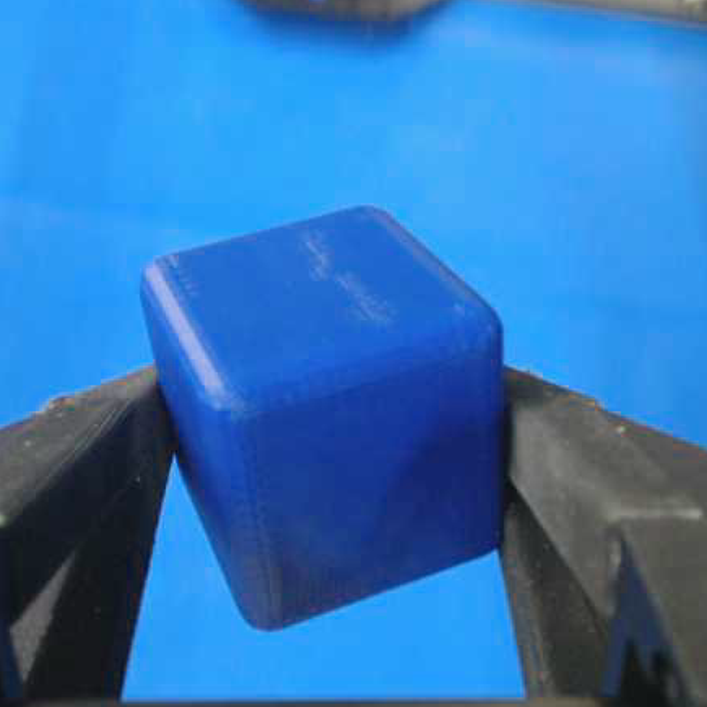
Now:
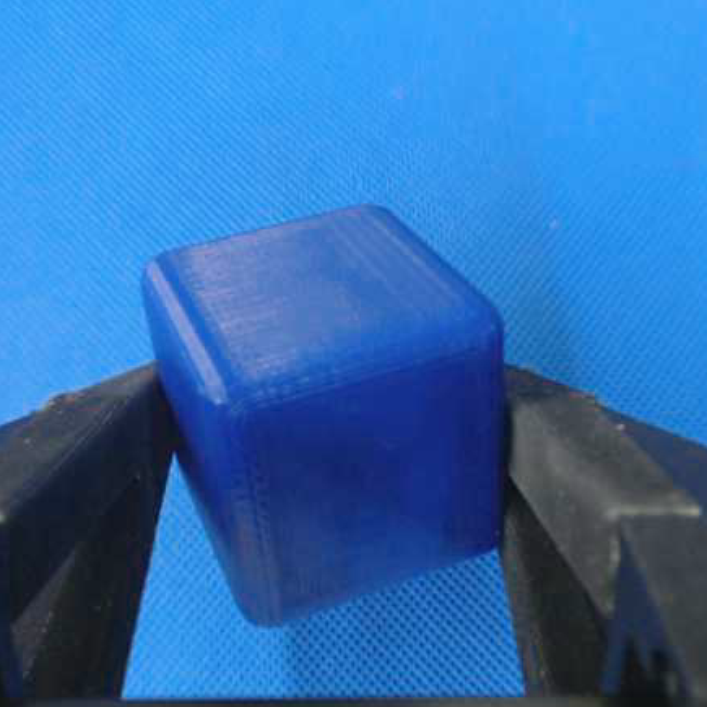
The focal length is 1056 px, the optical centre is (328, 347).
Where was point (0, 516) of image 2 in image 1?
on the gripper
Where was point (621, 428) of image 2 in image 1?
on the gripper
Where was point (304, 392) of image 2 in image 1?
moved
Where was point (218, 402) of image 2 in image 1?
moved
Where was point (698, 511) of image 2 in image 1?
on the gripper
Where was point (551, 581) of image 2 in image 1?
on the gripper
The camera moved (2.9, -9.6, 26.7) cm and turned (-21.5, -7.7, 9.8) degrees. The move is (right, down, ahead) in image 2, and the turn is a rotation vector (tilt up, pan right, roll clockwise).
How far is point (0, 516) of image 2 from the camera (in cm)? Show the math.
Match in image 1: it moves with the camera, so can't triangulate
Estimated depth ~ 9.2 cm
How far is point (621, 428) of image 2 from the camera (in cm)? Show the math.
Match in image 1: it moves with the camera, so can't triangulate
Estimated depth ~ 11.7 cm
